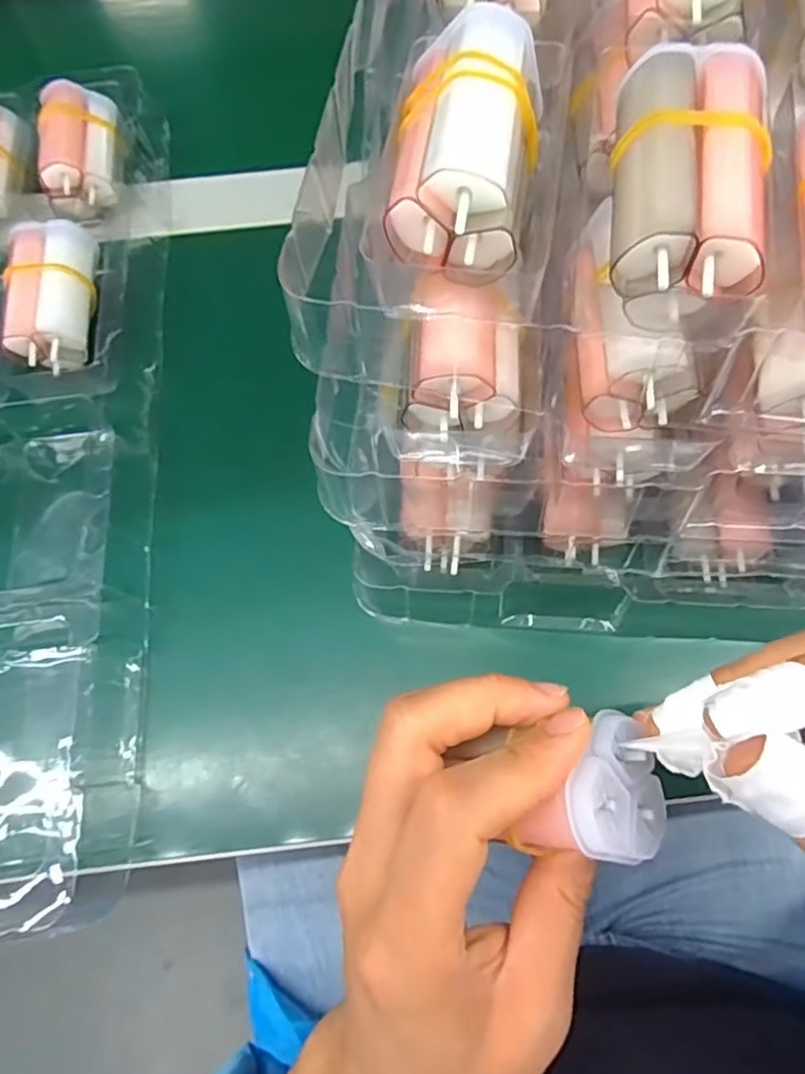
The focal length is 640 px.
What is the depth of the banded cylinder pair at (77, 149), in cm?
32.2
